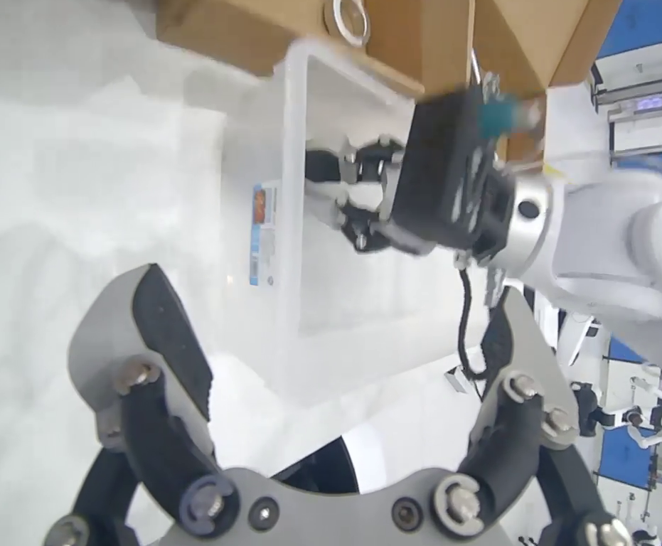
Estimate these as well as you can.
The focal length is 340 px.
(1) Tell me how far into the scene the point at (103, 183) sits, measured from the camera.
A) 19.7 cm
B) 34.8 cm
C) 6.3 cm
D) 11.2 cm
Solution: A
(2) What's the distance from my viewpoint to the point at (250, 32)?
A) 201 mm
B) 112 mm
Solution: A
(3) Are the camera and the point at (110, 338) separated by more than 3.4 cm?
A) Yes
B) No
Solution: A
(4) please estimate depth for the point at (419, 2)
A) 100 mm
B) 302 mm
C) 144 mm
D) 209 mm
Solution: B
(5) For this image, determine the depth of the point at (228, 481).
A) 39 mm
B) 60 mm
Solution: B
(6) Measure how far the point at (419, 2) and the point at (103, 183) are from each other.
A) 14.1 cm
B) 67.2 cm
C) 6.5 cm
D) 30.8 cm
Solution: D
